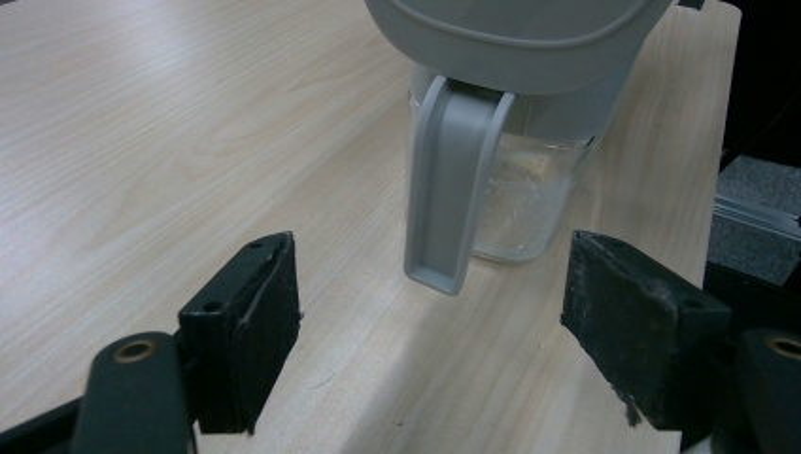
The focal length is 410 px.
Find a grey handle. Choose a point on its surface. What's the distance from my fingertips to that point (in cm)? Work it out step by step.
Where the fingertips would meet: at (435, 254), depth ≈ 11.4 cm
Grey handle: at (465, 108), depth ≈ 11.1 cm
Forward = object depth - fingertip depth = 11.1 - 11.4 = -0.3 cm
Right of the fingertips ≈ 0.8 cm
Down from the fingertips ≈ -4.0 cm
Distance = √(forward² + right² + down²) = √((-0.3)² + 0.8² + (-4.0)²) = 4.1 cm
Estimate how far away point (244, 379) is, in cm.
6.9
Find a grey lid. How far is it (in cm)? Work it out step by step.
Pixel: (522, 46)
Edge pixels: (395, 47), (639, 47)
Size in the image = 639 - 395 = 244 px
Actual size ≈ 5.9 cm
Distance = focal length × actual size / size in the image = 410 × 5.9 / 244 = 9.9 cm
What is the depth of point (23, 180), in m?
0.22
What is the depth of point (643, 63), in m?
0.32
